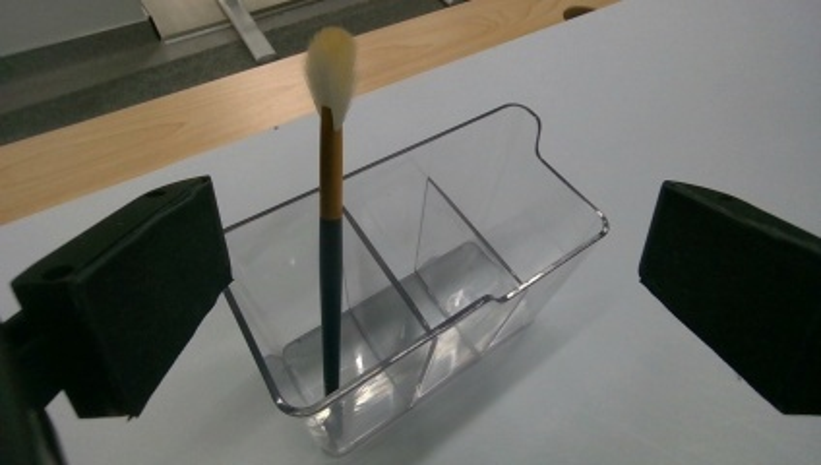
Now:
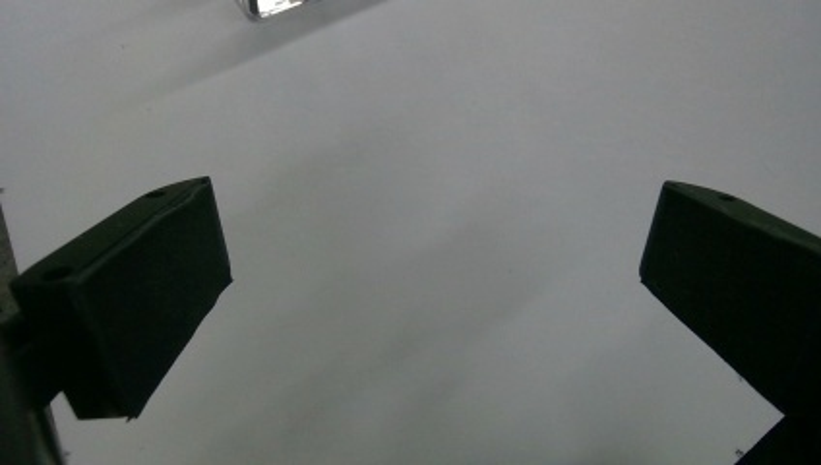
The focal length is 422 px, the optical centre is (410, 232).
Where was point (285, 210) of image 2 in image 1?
out of view
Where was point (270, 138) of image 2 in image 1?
out of view
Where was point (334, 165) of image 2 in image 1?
out of view
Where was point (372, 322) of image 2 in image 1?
out of view
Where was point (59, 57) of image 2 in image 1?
out of view
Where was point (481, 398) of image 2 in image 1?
out of view
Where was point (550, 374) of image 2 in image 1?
out of view
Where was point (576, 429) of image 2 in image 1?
out of view
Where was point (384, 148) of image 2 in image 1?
out of view
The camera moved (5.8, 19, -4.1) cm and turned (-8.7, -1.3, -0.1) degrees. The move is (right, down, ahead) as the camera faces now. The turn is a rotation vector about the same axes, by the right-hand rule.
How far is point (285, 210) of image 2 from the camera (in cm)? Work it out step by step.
In image 1: out of view, so can't triangulate
Depth by eye ≈ 18.7 cm
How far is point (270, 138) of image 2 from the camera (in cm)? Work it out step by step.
In image 1: out of view, so can't triangulate
Depth by eye ≈ 20.4 cm
